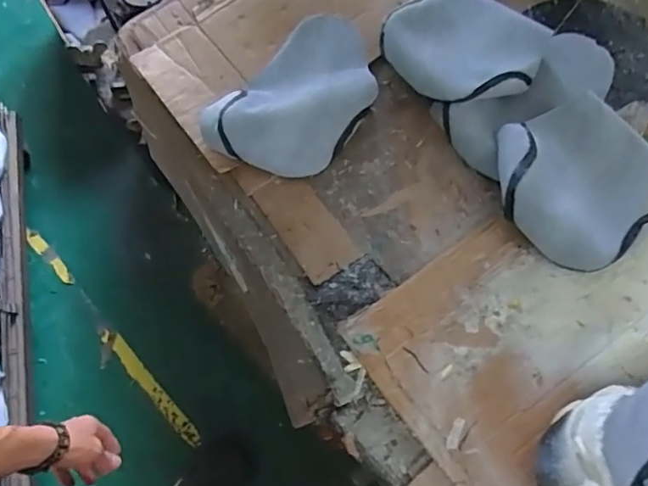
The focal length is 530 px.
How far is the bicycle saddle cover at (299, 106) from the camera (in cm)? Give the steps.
Edge pixels: (218, 153), (356, 29)
True span ~ 25.8 cm
Span in the image = sqrt((356 - 218)**2 + (153 - 29)**2) = 186 px
Distance from the camera = focal length * true span / span in the image = 530 * 25.8 / 186 = 73.5 cm
